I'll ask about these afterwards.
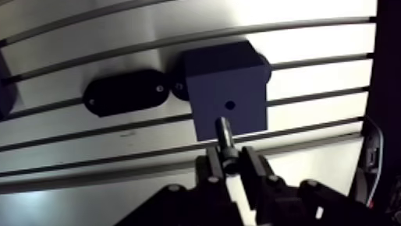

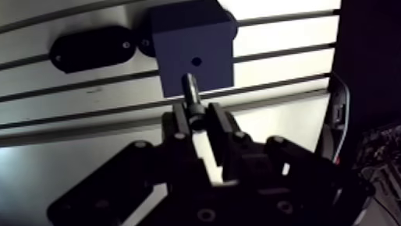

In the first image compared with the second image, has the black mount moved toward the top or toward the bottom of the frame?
toward the bottom
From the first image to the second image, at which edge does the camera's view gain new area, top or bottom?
bottom
